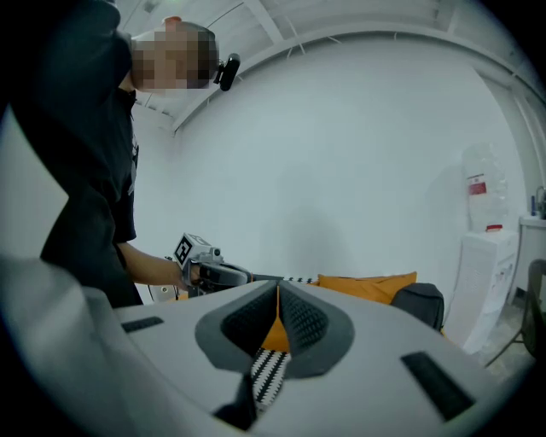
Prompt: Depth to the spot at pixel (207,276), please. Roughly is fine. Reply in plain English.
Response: 23cm or so.

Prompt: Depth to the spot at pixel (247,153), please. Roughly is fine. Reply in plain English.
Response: 103cm or so.

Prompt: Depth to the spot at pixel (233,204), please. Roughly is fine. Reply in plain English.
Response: 110cm or so.

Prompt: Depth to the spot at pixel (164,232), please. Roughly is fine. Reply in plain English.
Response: 145cm or so.

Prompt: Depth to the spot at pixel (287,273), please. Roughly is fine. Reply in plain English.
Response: 90cm or so.

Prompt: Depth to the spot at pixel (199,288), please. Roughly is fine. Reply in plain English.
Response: 24cm or so.

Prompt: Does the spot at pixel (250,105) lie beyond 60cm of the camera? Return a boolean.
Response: true

